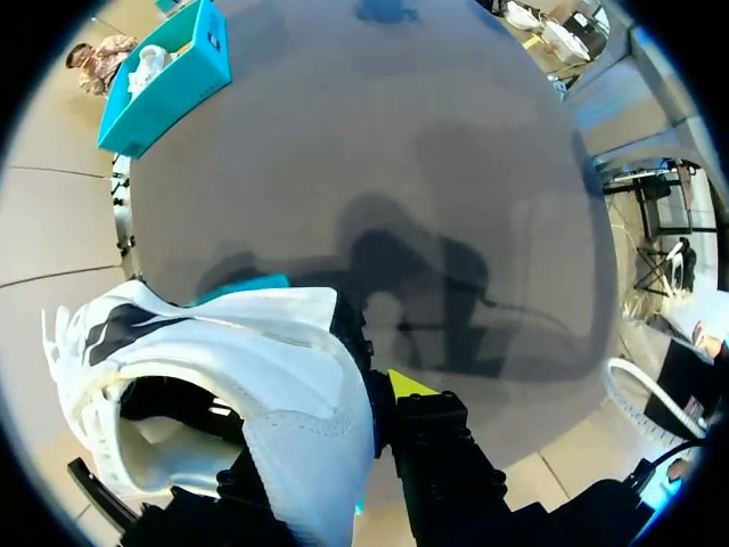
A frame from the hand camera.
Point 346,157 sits 31.3 cm from the camera.
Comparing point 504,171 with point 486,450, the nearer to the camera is point 504,171.
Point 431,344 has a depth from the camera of 33.8 cm.
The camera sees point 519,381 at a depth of 33.9 cm.
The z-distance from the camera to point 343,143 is 31.0 cm.
